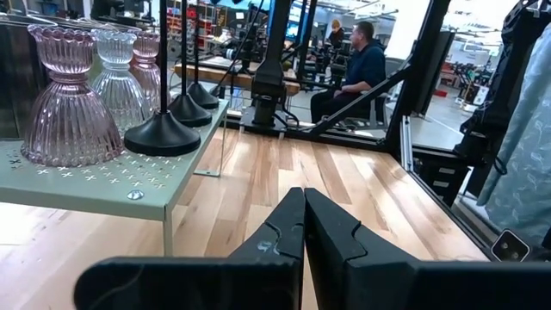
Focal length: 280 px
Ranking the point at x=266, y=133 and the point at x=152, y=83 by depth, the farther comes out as the point at x=266, y=133.
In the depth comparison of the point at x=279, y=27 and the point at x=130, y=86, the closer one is the point at x=130, y=86.
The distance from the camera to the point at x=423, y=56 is 685 millimeters.
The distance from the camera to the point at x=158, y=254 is 324 millimeters.
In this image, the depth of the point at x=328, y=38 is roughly 2777 millimeters.
